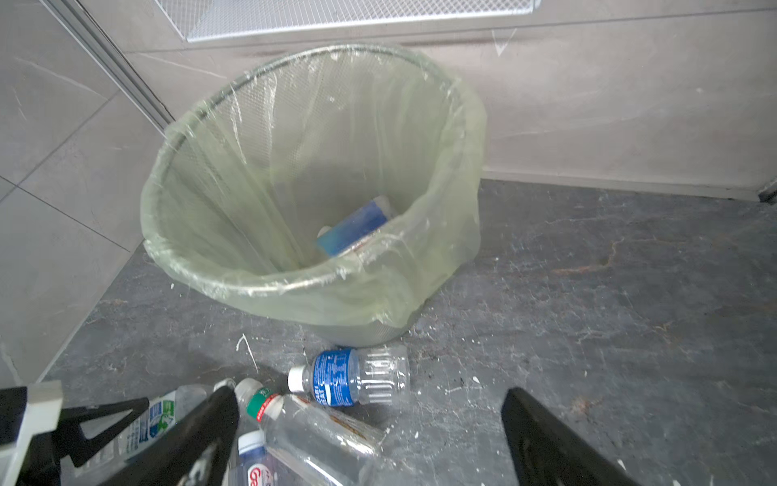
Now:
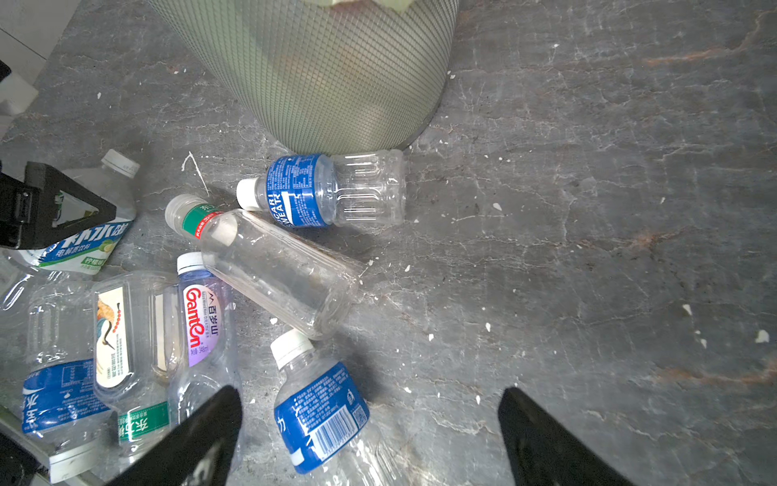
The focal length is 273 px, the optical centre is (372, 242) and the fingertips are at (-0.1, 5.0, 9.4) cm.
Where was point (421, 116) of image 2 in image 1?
[415, 314]
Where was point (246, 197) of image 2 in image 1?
[295, 383]
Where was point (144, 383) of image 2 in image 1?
out of view
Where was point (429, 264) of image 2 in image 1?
[432, 431]
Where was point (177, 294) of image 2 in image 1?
[240, 473]
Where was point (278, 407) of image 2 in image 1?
out of view
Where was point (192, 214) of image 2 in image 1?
[253, 399]
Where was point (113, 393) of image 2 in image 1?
out of view
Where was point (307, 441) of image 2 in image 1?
out of view
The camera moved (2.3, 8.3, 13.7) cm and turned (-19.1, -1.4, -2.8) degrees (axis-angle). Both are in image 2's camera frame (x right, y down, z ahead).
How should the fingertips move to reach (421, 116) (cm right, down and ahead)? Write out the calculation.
In image 1: (415, 314)
Lens distortion: small, but non-square pixels can throw off triangulation
Estimated depth: about 26.7 cm
Right of the camera: about 4.9 cm
Down from the camera: about -11.6 cm
From the fingertips = (right, down, depth) - fingertips = (4.9, -11.6, 26.7) - (-0.1, 5.0, 9.4) = (5.0, -16.6, 17.3) cm
Is that point where the fingertips would close? no
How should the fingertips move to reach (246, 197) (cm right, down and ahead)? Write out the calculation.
In image 1: (295, 383)
Lens distortion: small, but non-square pixels can throw off triangulation
Estimated depth: about 26.0 cm
Right of the camera: about -11.9 cm
Down from the camera: about -4.0 cm
From the fingertips = (right, down, depth) - fingertips = (-11.9, -4.0, 26.0) - (-0.1, 5.0, 9.4) = (-11.8, -9.0, 16.6) cm
Is that point where the fingertips would close? no
